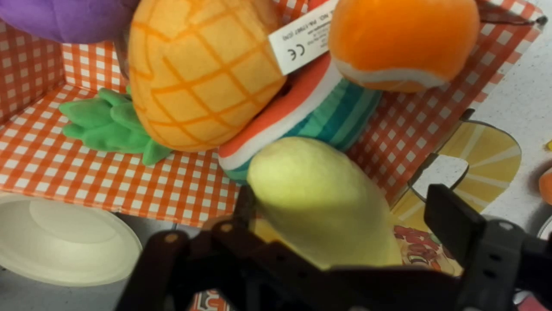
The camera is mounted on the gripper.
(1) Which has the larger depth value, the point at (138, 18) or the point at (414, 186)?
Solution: The point at (414, 186)
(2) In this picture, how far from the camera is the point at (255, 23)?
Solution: 141 millimetres
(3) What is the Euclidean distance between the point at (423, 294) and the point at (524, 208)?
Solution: 362 millimetres
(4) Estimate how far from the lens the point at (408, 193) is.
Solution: 192 millimetres
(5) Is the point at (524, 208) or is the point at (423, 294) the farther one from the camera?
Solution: The point at (524, 208)
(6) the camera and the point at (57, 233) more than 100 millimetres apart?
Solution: Yes
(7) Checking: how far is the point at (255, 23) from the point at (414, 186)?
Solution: 132 millimetres
